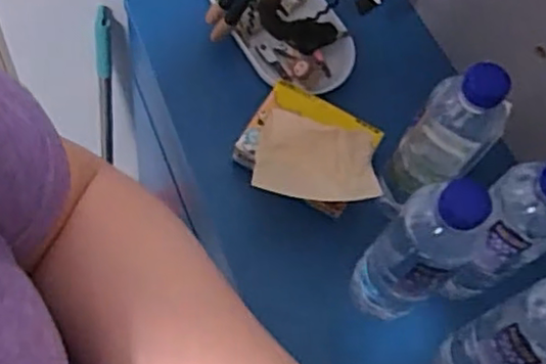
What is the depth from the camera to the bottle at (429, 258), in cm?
53.3
